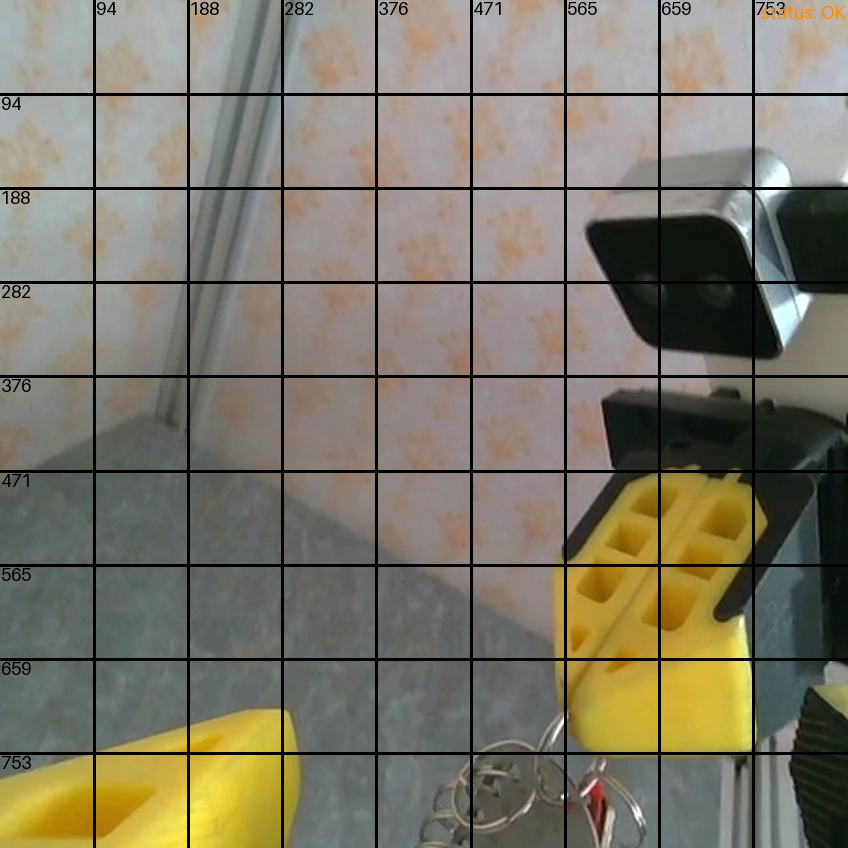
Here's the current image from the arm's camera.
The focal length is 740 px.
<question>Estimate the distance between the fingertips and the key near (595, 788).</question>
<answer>About 77 mm</answer>
